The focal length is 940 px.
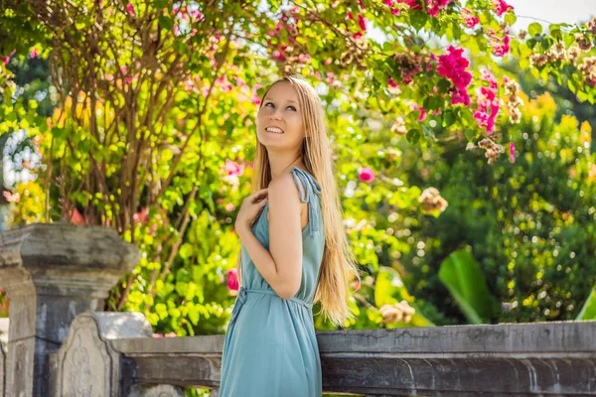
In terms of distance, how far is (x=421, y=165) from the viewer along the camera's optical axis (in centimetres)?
1617

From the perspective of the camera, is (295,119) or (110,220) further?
(110,220)

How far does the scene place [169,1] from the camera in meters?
4.35

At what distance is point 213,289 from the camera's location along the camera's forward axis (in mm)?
7125

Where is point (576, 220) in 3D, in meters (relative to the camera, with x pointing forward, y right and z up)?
(13.45, 3.97, -0.32)

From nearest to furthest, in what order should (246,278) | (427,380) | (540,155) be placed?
(427,380) < (246,278) < (540,155)

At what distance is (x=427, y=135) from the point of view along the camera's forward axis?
464 centimetres

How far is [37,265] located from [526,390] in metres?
2.86

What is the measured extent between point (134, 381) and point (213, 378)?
0.70 meters

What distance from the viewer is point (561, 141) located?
13.9 meters

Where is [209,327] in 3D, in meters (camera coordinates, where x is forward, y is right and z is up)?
(7.30, -0.69, -0.99)

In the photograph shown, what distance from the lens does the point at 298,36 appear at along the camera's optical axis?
4812 mm

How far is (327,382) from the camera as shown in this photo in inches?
110

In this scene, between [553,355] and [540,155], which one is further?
[540,155]

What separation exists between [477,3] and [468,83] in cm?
33

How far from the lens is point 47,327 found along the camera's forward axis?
449cm

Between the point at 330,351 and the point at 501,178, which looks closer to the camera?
the point at 330,351

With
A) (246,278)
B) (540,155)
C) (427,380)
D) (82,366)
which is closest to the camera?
(427,380)

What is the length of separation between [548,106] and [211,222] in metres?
8.60

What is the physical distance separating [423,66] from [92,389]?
6.48 feet

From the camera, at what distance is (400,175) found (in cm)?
1623

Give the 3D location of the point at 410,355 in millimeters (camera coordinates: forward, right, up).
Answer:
(2371, 283, -395)

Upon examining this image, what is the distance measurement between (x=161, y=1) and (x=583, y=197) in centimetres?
1075
